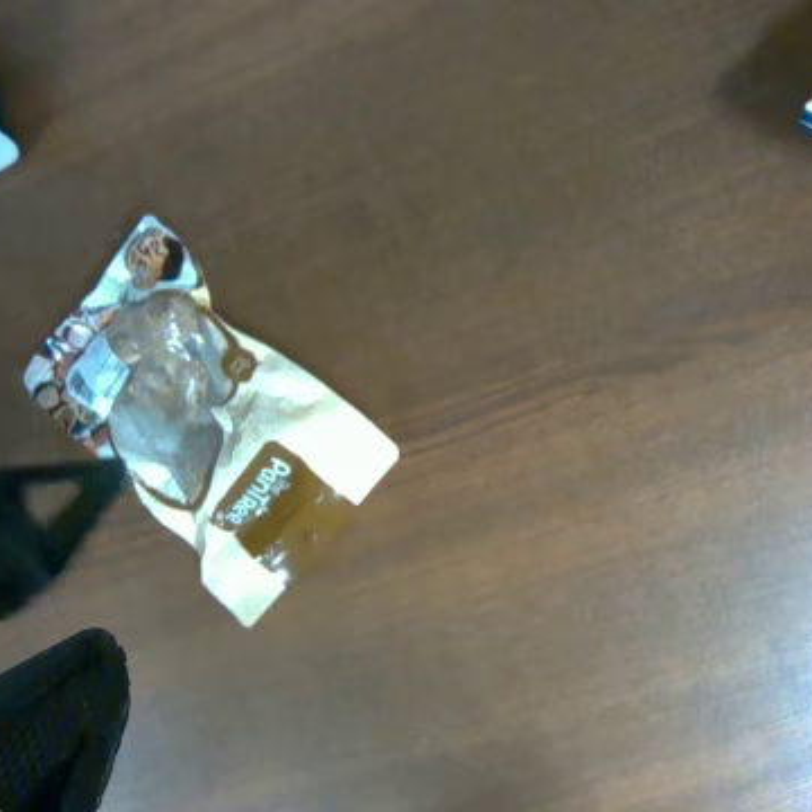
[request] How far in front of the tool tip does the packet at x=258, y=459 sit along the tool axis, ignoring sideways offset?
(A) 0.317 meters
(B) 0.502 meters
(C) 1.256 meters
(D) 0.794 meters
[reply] A
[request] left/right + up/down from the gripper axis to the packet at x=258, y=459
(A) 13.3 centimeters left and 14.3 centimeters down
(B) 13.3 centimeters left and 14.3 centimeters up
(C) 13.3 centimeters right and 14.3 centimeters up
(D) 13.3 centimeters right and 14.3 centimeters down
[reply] A
